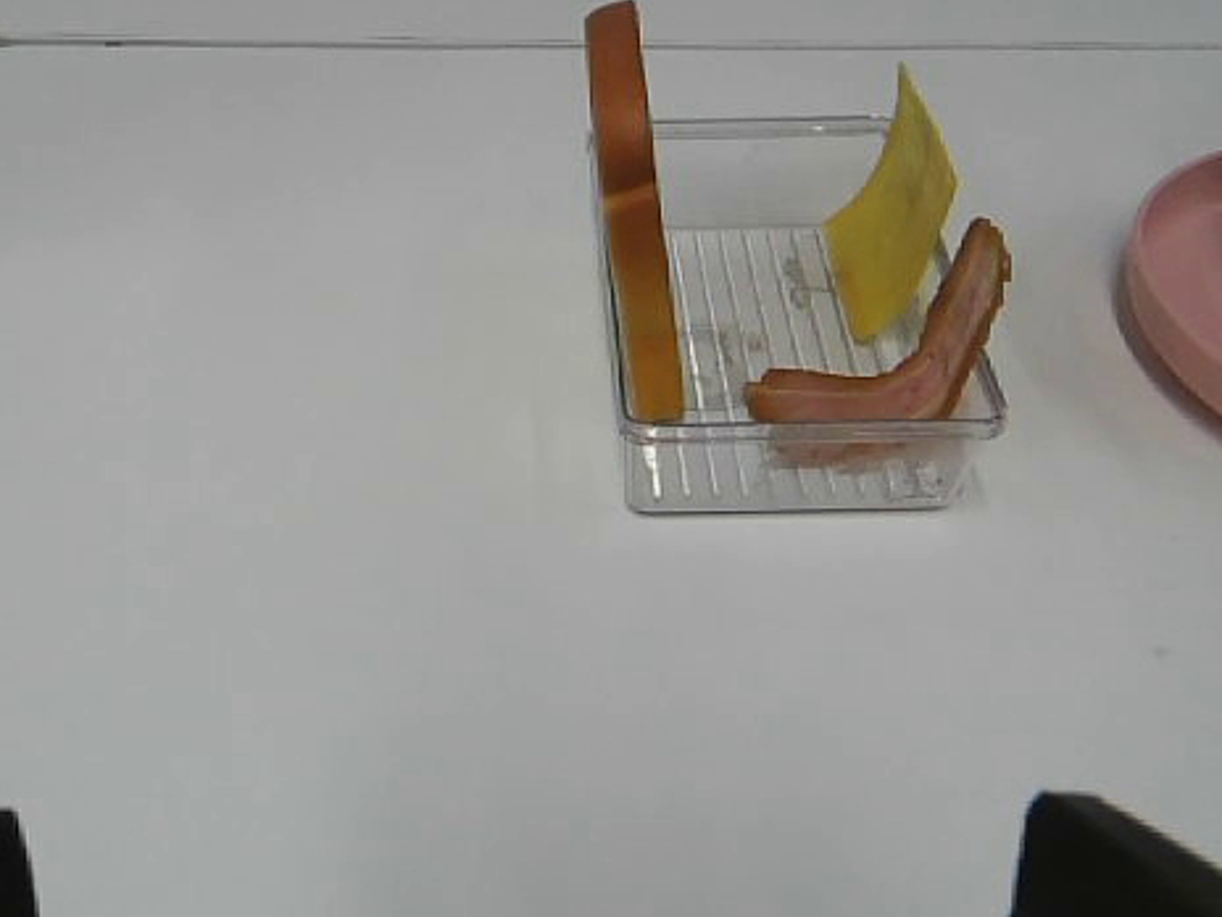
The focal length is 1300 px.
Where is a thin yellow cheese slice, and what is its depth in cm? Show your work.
Pixel: (886, 227)
Edges: (845, 314), (934, 123)
Size in pixels = sqrt((934 - 845)^2 + (314 - 123)^2) = 211 px
Physical size ≈ 8.3 cm
Depth = focal length * physical size / size in pixels = 1300 * 8.3 / 211 = 51.1 cm
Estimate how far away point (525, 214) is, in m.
0.602
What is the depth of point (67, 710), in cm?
42.2
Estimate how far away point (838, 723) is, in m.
0.423
